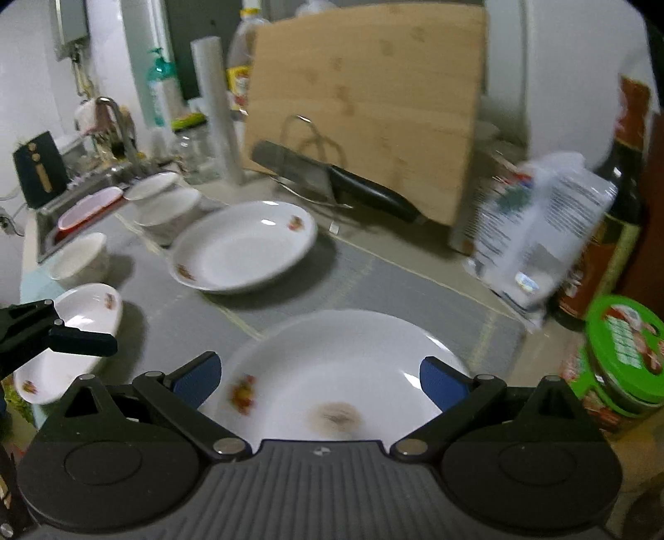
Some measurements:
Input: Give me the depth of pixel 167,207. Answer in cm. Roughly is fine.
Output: 45 centimeters
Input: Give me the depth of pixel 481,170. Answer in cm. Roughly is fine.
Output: 29 centimeters
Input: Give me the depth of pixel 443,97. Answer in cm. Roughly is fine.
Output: 27 centimeters
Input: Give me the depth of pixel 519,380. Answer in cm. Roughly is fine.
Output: 21 centimeters
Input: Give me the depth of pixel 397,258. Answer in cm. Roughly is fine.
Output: 35 centimeters
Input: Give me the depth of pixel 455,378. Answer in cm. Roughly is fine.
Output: 10 centimeters
